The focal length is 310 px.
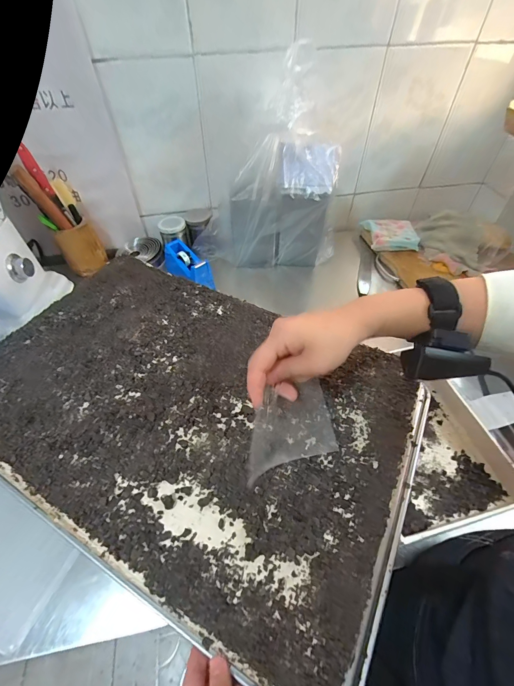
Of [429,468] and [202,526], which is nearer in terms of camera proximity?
[202,526]

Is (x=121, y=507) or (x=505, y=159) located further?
(x=505, y=159)

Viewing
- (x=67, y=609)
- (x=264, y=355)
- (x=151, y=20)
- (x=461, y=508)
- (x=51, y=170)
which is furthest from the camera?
(x=51, y=170)

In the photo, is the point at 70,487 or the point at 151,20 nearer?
the point at 70,487

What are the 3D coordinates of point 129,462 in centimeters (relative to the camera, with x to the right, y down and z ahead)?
(-13.7, 12.9, 33.0)

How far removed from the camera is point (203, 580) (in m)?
0.267

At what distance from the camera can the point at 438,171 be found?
84.6 cm

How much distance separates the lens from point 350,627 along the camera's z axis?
24.4 cm

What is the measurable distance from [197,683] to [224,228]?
73.8 centimetres

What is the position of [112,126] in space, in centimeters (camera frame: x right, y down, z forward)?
(-30.2, -45.1, 63.9)

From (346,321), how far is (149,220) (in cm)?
69.9

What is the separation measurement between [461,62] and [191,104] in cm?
61.0

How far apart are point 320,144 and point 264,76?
176 millimetres

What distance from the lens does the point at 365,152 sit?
79.4 cm

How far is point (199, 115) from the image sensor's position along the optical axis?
65.5cm

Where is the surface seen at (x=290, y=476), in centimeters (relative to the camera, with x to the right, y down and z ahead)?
(3.5, 13.9, 32.0)

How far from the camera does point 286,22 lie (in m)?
0.618

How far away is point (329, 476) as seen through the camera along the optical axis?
317 mm

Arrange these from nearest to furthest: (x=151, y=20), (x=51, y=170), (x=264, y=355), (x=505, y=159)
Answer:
(x=264, y=355) → (x=151, y=20) → (x=51, y=170) → (x=505, y=159)

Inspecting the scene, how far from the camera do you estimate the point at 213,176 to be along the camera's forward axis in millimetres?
749

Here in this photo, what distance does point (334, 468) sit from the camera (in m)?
0.323

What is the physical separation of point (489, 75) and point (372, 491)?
104.4 centimetres

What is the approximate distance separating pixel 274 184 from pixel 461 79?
54.6cm
